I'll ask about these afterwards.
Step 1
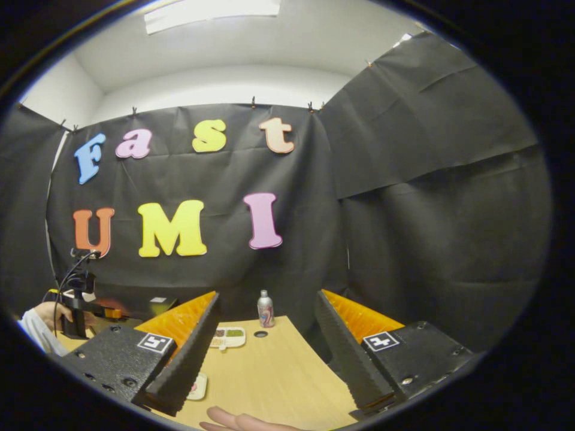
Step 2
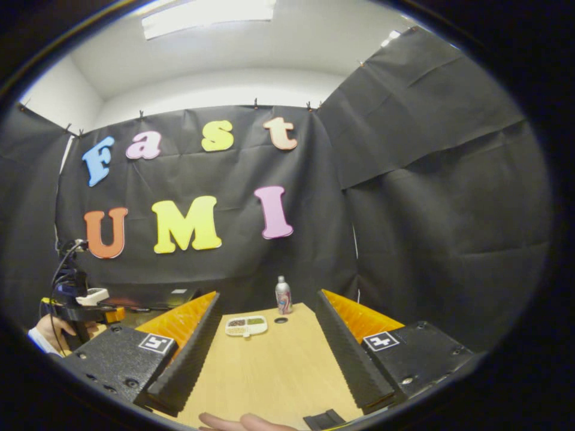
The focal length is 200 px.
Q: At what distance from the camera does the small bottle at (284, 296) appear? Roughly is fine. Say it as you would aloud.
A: twenty-nine inches
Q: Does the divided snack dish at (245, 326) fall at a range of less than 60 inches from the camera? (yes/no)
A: yes
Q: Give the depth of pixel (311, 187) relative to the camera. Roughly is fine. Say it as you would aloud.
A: forty-three inches
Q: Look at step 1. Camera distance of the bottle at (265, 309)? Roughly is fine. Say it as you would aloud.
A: twenty-seven inches
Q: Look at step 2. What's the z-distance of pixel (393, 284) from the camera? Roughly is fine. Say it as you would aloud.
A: twenty-nine inches
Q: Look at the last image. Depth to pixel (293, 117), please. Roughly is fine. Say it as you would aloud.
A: forty-six inches
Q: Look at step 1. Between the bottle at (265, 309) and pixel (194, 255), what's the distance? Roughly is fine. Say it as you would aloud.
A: seventeen inches
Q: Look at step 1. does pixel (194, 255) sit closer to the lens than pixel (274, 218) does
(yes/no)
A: yes
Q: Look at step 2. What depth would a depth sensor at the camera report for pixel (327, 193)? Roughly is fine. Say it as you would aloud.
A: forty-three inches
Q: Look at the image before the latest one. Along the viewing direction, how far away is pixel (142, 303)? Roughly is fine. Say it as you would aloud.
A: twenty-five inches
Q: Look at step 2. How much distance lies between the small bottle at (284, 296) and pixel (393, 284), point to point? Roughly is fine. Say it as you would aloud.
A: twenty inches
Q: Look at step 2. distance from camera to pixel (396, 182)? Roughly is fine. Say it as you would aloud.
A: twenty-eight inches
